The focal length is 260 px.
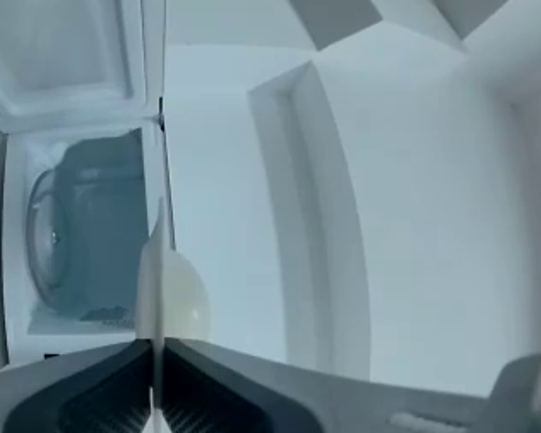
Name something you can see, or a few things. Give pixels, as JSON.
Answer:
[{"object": "plate", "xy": [168, 293]}]

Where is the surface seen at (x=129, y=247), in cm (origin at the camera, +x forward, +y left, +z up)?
(50.9, 30.5, -7.1)

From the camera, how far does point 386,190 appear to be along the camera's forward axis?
758mm

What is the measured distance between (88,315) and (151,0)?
455mm

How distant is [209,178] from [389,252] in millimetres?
524

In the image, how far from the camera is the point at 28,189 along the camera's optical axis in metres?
0.249

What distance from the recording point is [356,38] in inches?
27.66

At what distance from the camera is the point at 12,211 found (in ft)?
0.734

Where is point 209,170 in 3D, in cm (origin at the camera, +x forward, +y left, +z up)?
(71.8, 16.6, 13.2)

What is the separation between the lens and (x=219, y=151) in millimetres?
743

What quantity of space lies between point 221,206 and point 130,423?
65.2 cm

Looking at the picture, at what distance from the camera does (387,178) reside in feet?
2.528

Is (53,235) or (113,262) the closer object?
(53,235)

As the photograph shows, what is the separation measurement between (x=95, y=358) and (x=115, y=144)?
398 mm

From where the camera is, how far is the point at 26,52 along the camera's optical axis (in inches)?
5.94

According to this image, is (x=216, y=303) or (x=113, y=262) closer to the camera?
(x=113, y=262)

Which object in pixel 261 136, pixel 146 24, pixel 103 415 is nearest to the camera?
pixel 103 415

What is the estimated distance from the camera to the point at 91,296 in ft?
1.463
